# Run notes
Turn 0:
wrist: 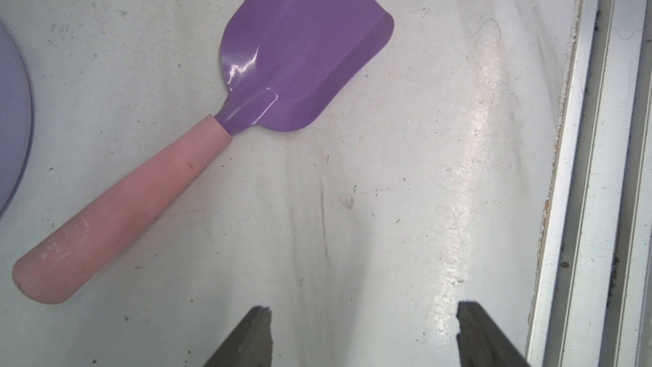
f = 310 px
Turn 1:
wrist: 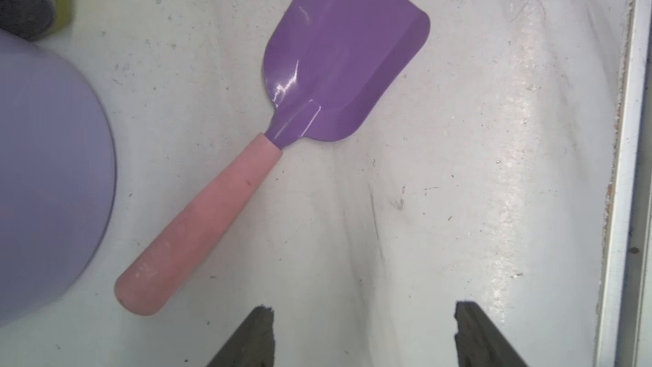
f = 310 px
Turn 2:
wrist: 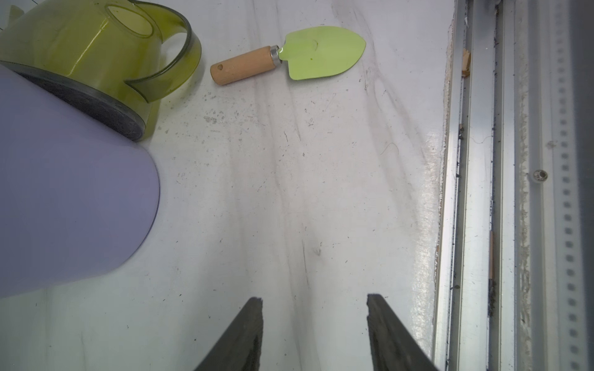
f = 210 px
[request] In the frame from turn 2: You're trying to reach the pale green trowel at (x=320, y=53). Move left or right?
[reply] Right.
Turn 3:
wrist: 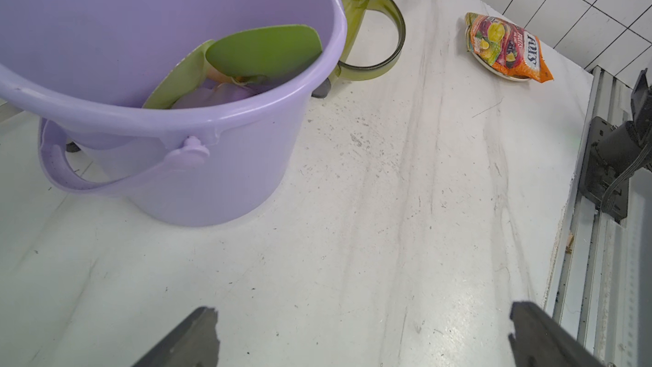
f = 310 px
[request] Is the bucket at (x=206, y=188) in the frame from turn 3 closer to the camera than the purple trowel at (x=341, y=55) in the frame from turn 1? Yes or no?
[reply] No.
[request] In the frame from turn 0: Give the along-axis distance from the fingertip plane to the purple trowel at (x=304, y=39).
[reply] ~11.0 centimeters.
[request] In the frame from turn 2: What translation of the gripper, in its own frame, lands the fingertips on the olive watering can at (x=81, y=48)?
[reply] Left: 20.3 centimeters, up: 10.7 centimeters and forward: 15.8 centimeters.
